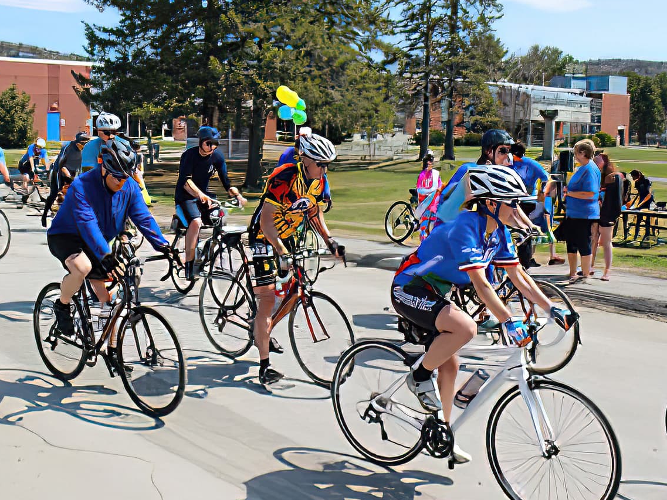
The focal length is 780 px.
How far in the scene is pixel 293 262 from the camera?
6.55 meters

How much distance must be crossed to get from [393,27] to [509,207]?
124 ft

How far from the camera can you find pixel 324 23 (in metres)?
30.3

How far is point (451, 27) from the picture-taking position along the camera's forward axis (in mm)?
46951

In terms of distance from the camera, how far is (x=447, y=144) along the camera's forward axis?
163ft

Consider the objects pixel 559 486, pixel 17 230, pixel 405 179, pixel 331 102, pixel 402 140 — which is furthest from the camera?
pixel 402 140

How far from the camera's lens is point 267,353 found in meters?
6.85

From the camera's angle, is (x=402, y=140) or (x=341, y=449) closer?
(x=341, y=449)

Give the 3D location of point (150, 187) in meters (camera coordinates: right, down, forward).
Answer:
(-7.82, -2.69, 33.25)

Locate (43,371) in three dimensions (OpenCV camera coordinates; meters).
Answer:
(-2.67, 1.12, 7.25)

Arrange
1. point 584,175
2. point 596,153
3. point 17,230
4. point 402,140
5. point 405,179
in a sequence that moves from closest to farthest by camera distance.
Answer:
point 584,175, point 596,153, point 17,230, point 405,179, point 402,140

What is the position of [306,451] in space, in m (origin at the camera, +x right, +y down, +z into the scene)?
(-0.19, 1.42, 5.56)

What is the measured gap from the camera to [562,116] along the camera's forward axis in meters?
73.1

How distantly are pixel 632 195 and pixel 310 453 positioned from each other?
1856 centimetres

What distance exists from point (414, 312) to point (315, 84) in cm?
2490

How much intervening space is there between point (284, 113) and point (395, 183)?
66.5 feet

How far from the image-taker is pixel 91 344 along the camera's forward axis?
6.61m

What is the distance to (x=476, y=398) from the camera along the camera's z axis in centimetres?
464

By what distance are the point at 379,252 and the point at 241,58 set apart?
52.8 ft

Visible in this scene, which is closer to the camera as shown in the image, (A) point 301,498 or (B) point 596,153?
(A) point 301,498

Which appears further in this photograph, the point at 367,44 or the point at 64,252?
the point at 367,44

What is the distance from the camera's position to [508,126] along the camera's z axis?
70.2 m

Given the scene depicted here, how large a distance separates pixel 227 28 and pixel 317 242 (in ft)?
59.0
